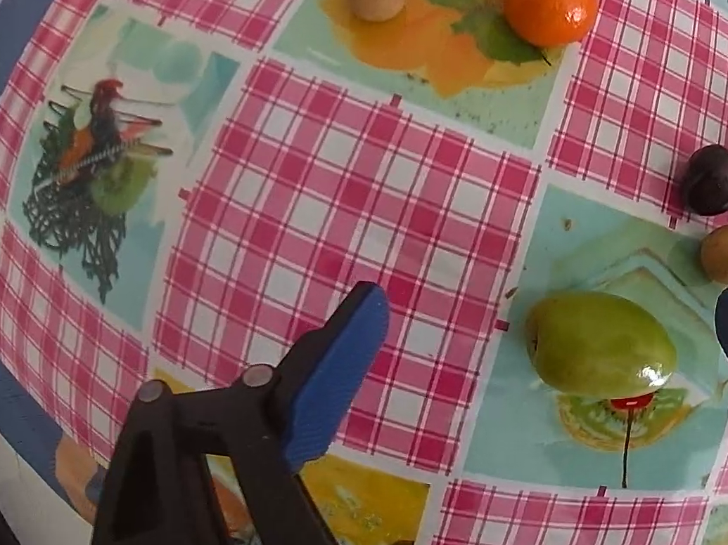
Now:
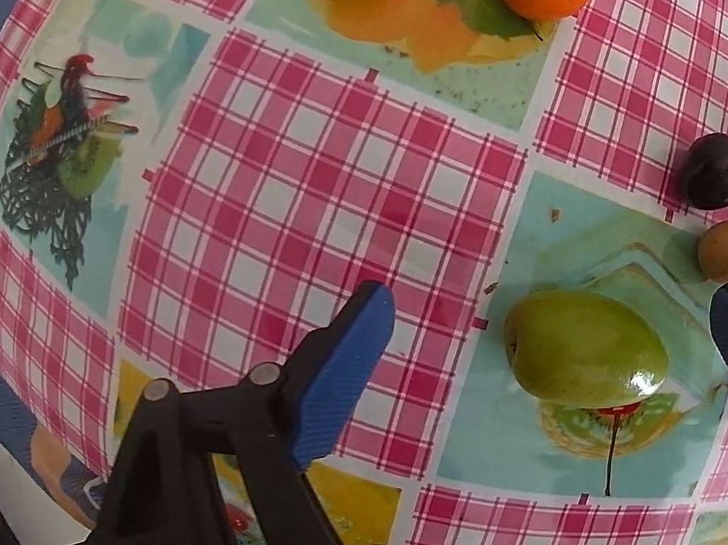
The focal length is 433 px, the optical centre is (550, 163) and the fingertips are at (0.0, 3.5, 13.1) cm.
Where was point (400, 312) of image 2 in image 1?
[427, 315]
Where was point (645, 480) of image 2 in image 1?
[659, 473]
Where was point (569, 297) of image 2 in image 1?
[582, 297]
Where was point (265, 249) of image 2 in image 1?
[301, 261]
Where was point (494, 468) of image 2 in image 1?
[517, 462]
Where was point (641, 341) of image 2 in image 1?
[650, 336]
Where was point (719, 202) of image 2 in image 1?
[718, 208]
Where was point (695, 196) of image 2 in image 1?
[696, 203]
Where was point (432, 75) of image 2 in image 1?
[451, 99]
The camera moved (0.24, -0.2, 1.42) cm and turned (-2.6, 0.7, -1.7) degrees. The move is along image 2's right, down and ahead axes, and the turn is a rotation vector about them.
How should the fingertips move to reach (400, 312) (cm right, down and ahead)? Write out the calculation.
In image 1: (427, 315)
Lens distortion: too large to triangulate
Depth ≈ 12.3 cm
Right of the camera ≈ -4.6 cm
Down from the camera ≈ 4.6 cm
Offset = (right, down, depth) − fingertips = (-4.6, 4.6, 12.3) − (0.0, 3.5, 13.1) = (-4.6, 1.1, -0.8) cm
Between the fingers? maybe
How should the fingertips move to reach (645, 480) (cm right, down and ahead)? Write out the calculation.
In image 1: (659, 473)
Lens distortion: significant, but it mostly cancels in the depth
Without the rotation = (659, 473) rotated by (2.6, -0.7, 1.7) degrees = (642, 446)
Disparity in y = 446 − 480 = -34 px
Pixels from centre = 446 − 163 = 283 px
Depth = (focal length × move down − pixels from centre × move ahead) / disparity = (433 × (-0.2) − 283 × 1.42) / (-34) = (-86.6 − 401.86) / (-34) = -488.46 / (-34) = 14.4 cm
Right of the camera ≈ 4.0 cm
Down from the camera ≈ 13.5 cm
Offset = (right, down, depth) − fingertips = (4.0, 13.5, 14.4) − (0.0, 3.5, 13.1) = (4.0, 10.0, 1.3) cm
Between the fingers? no
